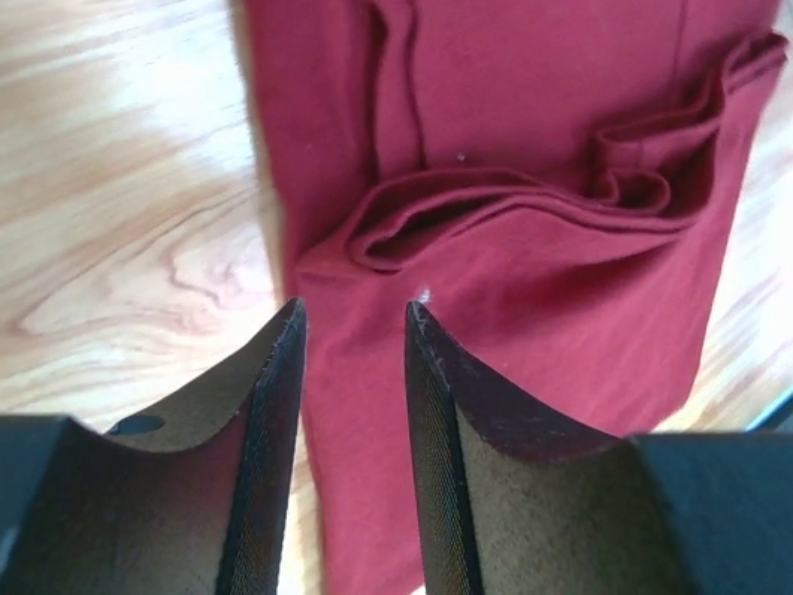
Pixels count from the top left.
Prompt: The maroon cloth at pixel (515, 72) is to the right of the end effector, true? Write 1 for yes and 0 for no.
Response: 1

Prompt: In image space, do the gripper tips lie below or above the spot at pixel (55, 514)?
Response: above

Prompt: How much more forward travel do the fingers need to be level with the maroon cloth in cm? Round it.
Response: 9 cm

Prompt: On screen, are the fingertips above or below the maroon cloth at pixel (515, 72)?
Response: below

